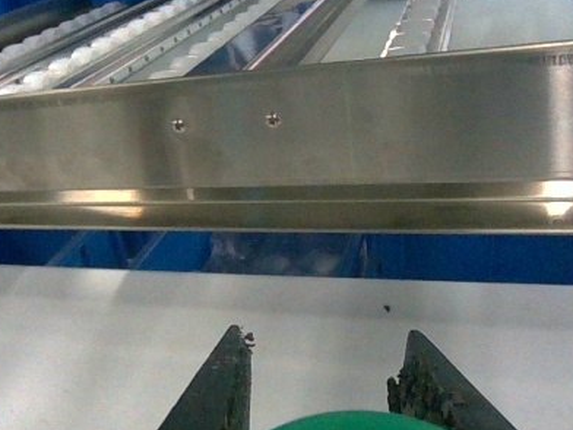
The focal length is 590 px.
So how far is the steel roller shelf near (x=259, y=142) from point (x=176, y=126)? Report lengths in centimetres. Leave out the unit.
5.0

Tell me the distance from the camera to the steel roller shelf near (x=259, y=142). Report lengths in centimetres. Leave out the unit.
31.6

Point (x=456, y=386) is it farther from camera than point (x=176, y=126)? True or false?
False

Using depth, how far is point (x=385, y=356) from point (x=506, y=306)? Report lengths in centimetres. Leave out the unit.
8.4

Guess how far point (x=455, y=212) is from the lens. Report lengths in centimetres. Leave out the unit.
31.2

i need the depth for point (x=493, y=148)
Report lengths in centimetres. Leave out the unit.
28.1

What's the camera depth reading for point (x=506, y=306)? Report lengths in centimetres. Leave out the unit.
37.0

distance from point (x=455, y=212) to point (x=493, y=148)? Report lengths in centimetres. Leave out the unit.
4.5

